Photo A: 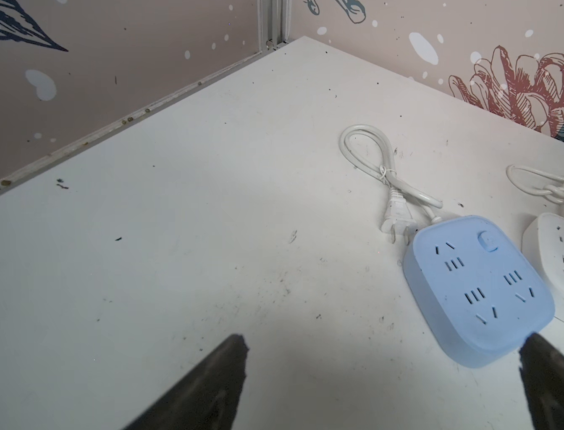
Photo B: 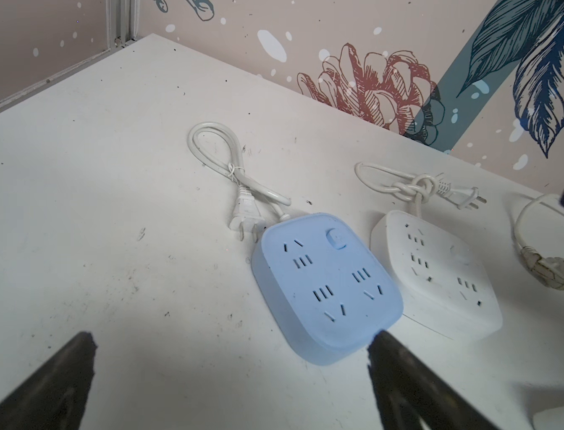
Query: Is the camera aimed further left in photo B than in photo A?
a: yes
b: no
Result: b
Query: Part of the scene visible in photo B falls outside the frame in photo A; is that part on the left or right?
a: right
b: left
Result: a
